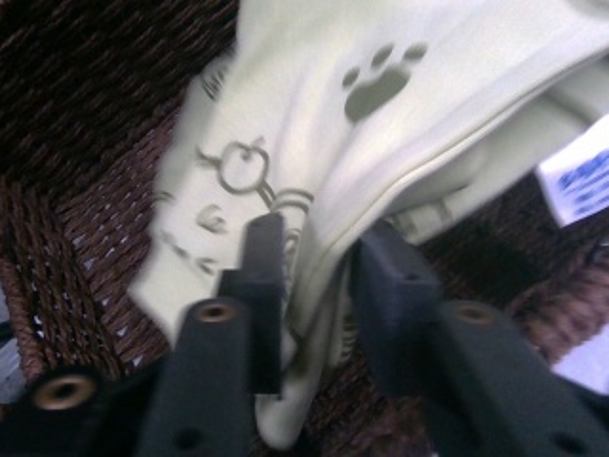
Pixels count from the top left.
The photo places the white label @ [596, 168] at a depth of 0.18m.
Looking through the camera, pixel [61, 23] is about 0.21m away.
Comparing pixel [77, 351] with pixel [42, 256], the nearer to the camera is pixel [77, 351].
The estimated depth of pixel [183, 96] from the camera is 0.29m.
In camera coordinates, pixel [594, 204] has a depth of 0.18m.
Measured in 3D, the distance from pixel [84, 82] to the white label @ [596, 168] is 0.27m.
